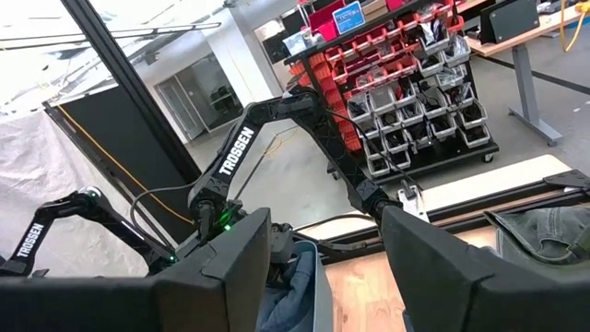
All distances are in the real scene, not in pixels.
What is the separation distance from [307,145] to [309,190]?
139.1 centimetres

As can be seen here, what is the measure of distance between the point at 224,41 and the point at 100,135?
3407 millimetres

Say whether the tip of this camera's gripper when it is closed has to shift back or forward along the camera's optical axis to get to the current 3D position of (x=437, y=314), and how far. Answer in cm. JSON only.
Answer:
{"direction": "back", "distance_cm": 3.9}

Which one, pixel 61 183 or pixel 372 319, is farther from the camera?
pixel 61 183

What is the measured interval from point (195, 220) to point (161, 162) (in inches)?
110.99

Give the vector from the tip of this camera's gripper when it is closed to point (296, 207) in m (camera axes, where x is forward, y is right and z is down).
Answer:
(2.682, -0.008, 0.349)

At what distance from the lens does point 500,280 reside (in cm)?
5.6

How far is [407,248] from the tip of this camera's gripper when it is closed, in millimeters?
33

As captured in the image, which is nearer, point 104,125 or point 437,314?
point 437,314

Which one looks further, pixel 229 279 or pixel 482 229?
pixel 482 229

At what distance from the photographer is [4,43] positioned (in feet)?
8.530

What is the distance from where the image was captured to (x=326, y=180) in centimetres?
299.1

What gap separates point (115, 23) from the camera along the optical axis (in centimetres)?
398.0

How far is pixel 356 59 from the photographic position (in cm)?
216.8

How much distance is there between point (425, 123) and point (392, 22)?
75.3 centimetres

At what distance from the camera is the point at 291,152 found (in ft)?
14.029

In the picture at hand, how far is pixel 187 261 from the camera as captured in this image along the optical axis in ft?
0.215

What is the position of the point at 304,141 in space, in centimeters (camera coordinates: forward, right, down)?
(440.6, 12.8, -38.9)

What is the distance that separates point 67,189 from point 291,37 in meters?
2.244

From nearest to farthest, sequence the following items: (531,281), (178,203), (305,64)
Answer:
1. (531,281)
2. (305,64)
3. (178,203)

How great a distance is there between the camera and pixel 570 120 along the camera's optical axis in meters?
2.169

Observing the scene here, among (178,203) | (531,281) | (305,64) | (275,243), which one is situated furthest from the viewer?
(178,203)

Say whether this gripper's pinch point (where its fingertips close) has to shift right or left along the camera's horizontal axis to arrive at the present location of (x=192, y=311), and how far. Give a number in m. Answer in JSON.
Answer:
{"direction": "left", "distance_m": 0.027}

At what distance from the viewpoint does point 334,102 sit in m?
2.663

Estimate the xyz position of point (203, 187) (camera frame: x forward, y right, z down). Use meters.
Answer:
(0.504, -0.158, 0.034)

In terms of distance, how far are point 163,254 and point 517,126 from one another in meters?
2.769

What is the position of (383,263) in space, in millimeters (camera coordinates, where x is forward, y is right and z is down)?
(655, 193, 211)
